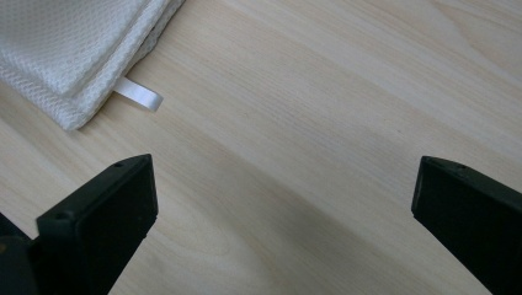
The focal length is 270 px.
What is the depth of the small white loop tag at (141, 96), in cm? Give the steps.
Physical span: about 3.2 cm
Opposite edges: (115, 82), (159, 105)
Span in pixels = sqrt((159 - 115)^2 + (105 - 82)^2) = 50 px
Distance from the camera = focal length * physical span / span in pixels = 270 * 3.2 / 50 = 17.3 cm
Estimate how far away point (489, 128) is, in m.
0.15
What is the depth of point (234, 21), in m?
0.18
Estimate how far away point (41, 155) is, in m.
0.17
